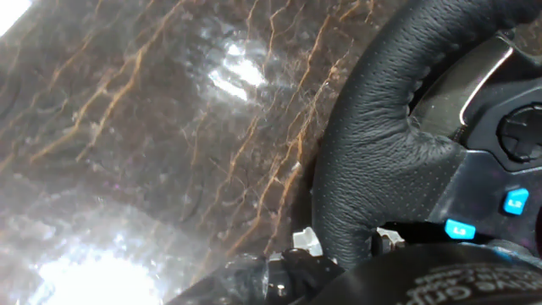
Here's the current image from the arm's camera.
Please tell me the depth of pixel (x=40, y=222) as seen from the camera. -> Around 0.245 m
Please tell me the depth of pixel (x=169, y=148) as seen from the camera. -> Around 0.287 m
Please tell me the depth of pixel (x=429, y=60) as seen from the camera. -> Around 0.171 m
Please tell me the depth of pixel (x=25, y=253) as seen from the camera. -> Around 0.236 m
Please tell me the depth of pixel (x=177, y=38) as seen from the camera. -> Around 0.324 m
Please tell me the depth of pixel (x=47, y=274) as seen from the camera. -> Around 0.235 m
